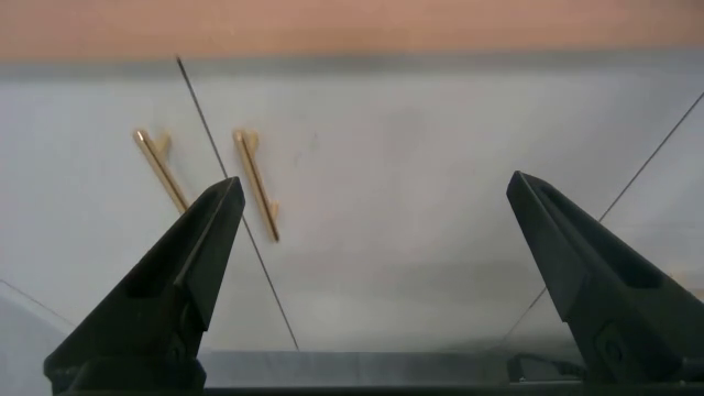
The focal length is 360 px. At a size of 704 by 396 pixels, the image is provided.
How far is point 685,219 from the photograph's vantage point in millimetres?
390

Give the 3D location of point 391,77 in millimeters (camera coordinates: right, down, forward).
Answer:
(27, -85, 243)

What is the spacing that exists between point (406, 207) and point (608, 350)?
0.929 feet

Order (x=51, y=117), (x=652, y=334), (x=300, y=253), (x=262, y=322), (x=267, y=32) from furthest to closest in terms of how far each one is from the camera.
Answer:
(x=262, y=322), (x=300, y=253), (x=51, y=117), (x=267, y=32), (x=652, y=334)

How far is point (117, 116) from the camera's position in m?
0.265

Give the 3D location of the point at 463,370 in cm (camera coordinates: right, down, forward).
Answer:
(25.7, 38.5, 81.6)

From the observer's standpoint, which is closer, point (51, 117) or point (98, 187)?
point (51, 117)

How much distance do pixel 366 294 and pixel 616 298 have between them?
1.537 ft

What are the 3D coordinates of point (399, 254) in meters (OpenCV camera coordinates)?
(0.058, 0.063, 0.436)

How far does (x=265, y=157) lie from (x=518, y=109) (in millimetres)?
204

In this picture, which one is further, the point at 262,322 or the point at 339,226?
the point at 262,322

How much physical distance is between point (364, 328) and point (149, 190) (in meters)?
0.448

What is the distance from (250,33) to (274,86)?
0.044m

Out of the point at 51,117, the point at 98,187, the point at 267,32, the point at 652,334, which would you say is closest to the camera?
the point at 652,334

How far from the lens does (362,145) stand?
293 mm

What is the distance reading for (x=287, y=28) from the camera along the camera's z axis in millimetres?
206

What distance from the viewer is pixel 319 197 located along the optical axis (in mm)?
346

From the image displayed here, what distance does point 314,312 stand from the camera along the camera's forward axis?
0.584 m

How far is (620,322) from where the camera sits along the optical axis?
0.247 feet

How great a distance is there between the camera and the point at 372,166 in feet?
1.027

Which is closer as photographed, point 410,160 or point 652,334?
point 652,334

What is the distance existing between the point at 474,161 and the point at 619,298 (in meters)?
0.246

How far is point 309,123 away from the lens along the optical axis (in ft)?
0.900
